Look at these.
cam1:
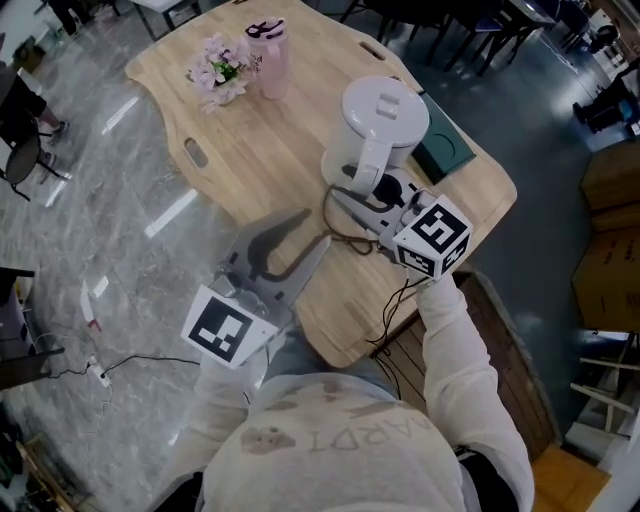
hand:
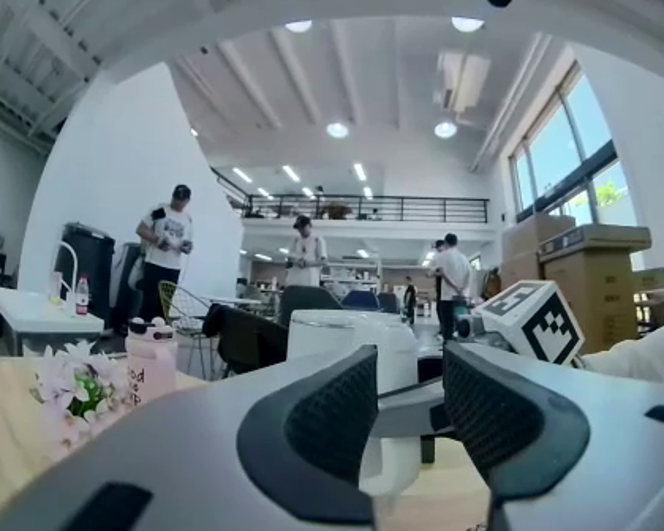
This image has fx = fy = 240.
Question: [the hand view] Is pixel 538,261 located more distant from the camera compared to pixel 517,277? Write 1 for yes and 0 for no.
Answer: 0

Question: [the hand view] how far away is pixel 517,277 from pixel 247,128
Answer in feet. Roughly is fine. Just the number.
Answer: 30

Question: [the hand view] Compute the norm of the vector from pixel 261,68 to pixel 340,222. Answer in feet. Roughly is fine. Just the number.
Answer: 16

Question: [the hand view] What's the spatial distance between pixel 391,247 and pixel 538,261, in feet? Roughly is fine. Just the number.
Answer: 17

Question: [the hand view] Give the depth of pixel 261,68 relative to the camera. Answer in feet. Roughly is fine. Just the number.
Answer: 17

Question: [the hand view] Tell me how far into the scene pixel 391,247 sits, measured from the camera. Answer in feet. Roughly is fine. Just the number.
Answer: 22

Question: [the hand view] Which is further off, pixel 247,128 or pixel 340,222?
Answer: pixel 247,128

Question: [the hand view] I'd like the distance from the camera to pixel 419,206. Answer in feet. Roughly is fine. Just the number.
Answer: 21

